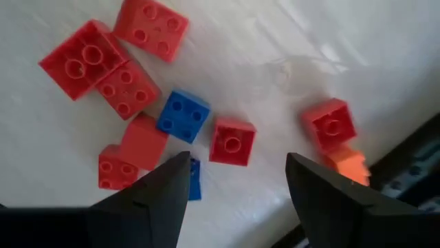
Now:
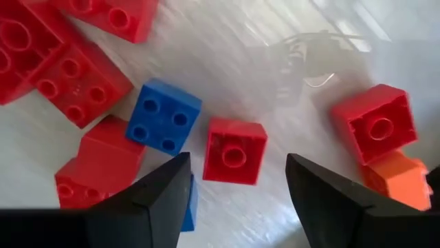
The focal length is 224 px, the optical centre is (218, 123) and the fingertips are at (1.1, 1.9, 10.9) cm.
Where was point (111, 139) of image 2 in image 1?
[146, 128]
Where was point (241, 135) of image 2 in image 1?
[238, 129]
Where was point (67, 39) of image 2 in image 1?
[126, 58]
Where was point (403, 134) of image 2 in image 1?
[347, 132]
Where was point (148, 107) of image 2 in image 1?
[175, 106]
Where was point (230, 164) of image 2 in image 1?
[229, 150]
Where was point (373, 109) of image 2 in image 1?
[327, 113]
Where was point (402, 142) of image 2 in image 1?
[347, 137]
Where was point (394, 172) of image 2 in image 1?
[342, 158]
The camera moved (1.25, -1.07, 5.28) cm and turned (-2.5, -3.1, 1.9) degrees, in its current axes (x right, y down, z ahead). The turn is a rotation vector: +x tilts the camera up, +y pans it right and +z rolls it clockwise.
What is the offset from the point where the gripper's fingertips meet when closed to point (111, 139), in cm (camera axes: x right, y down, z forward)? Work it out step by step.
Same point in image 1: (146, 128)
Lens distortion: small
Corrected for the turn = (146, 128) rotated by (2.5, 3.1, -1.9) degrees = (159, 120)
Shift in x = 159 − 111 = 48 px
Pixels from centre = 159 − 218 = -59 px
Depth = (focal length × move right − pixels from centre × move ahead) / shift = (224 × 1.25 − (-59) × 5.28) / 48 = (280 − (-311.52)) / 48 = 591.52 / 48 = 12.3 cm
Right of the camera = (x − centre x) × depth / focal length = (111 − 218) × 12.3 / 224 = -5.9 cm
Down from the camera = (y − centre y) × depth / focal length = (139 − 123) × 12.3 / 224 = 0.9 cm
Offset = (right, down, depth) − fingertips = (-5.9, 0.9, 12.3) − (1.1, 1.9, 10.9) = (-7.0, -1.0, 1.4) cm
Would the fingertips close on that exact spot? no
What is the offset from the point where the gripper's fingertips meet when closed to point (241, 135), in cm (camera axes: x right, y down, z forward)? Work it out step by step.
Same point in image 1: (238, 129)
Lens distortion: small
Corrected for the turn = (238, 129) rotated by (2.5, 3.1, -1.9) degrees = (250, 118)
Shift in y = 118 − 135 = -17 px
Pixels from centre = 118 − 123 = -5 px
Depth = (focal length × move down − pixels from centre × move ahead) / shift = (224 × (-1.07) − (-5) × 5.28) / (-17) = (-239.68 − (-26.4)) / (-17) = -213.28 / (-17) = 12.5 cm
Right of the camera = (x − centre x) × depth / focal length = (241 − 218) × 12.5 / 224 = 1.3 cm
Down from the camera = (y − centre y) × depth / focal length = (135 − 123) × 12.5 / 224 = 0.7 cm
Offset = (right, down, depth) − fingertips = (1.3, 0.7, 12.5) − (1.1, 1.9, 10.9) = (0.2, -1.2, 1.6) cm
Would the fingertips close on that exact spot? no
